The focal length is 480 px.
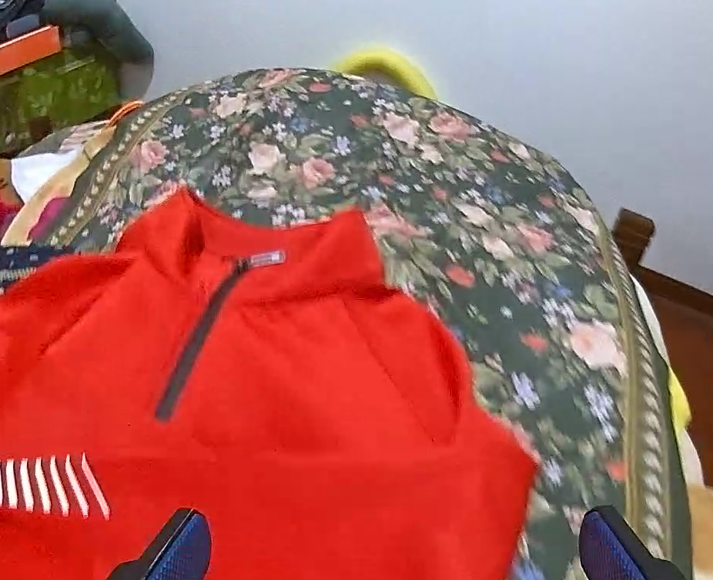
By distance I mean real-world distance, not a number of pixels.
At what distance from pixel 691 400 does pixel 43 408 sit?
1.390 meters

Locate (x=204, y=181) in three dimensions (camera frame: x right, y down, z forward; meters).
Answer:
(-0.174, -0.129, 0.518)

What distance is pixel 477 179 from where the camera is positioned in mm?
568

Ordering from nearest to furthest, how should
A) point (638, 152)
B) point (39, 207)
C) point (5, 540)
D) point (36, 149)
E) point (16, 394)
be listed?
point (5, 540), point (16, 394), point (39, 207), point (36, 149), point (638, 152)

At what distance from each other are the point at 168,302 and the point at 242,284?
5.4 cm

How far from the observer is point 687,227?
4.042 feet

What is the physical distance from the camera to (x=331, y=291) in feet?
1.060

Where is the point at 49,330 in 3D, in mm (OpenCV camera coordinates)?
(-251, 21, 328)

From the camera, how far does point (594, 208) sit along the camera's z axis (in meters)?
0.611

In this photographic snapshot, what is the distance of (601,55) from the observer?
106.2 cm

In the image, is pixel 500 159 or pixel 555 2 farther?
pixel 555 2

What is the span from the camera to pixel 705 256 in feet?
4.113

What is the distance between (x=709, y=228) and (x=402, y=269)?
136.5 cm

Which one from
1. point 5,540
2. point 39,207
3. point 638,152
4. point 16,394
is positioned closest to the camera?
point 5,540

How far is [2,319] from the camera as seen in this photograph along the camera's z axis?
1.127 ft

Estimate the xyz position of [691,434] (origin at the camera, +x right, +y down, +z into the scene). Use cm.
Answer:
(86.2, 33.6, 95.7)

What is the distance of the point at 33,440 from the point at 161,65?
1.650 metres

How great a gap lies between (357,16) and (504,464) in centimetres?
135.4

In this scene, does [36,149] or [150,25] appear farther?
[150,25]

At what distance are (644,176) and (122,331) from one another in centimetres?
141.7

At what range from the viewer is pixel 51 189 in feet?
1.879

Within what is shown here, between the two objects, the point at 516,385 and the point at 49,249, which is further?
the point at 49,249

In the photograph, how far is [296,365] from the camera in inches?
11.16
